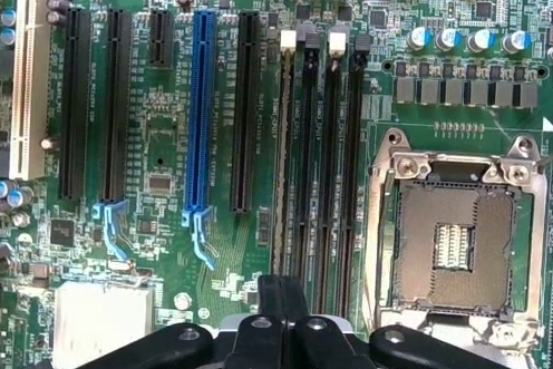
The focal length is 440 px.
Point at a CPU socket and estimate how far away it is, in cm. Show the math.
Position in the image: (453, 235)
Edge pixels: (365, 247), (543, 253)
Apparent size = sqrt((543 - 365)^2 + (253 - 247)^2) = 178 px
True size: about 7.8 cm
Distance = focal length * true size / apparent size = 440 * 7.8 / 178 = 19.3 cm
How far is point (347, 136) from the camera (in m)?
0.198
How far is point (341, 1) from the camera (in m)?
0.200
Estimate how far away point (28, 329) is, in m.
0.216
